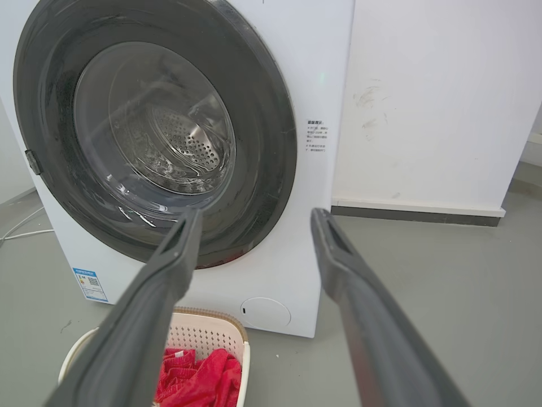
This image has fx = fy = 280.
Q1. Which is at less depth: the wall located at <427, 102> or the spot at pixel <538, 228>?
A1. The wall located at <427, 102>.

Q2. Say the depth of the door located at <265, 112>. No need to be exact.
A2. 38 cm.

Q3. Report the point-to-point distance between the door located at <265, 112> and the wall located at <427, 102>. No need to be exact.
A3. 78 cm.

